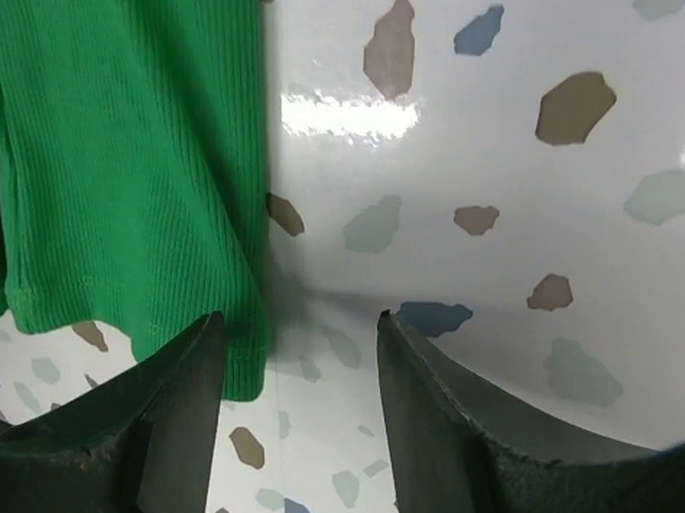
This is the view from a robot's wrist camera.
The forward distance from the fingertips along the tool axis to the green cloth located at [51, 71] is 2.5 inches.
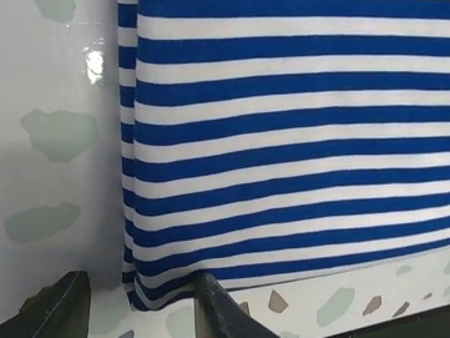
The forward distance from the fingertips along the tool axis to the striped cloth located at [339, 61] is 1.5 inches.
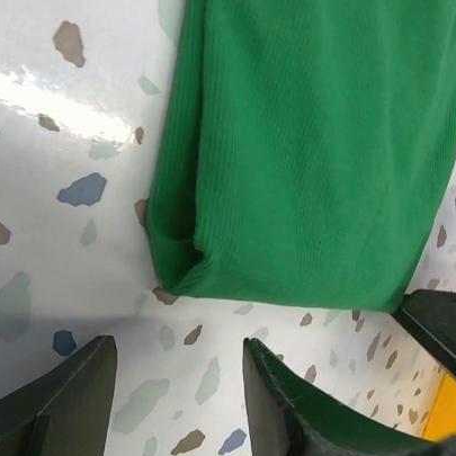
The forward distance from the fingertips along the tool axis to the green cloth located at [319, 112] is 2.4 inches.
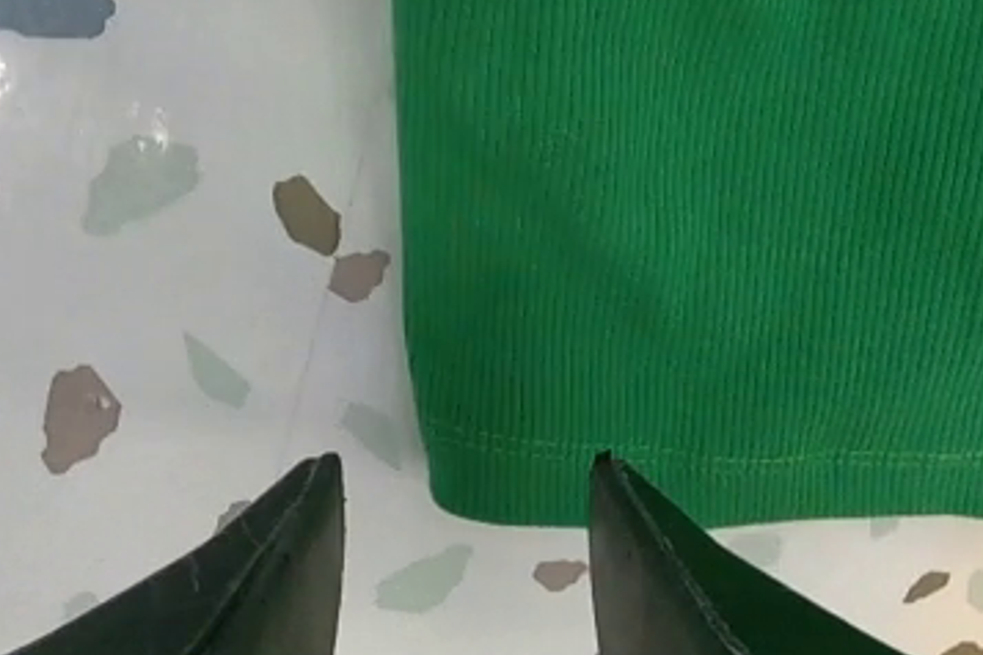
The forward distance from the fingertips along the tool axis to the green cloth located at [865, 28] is 1.9 inches.
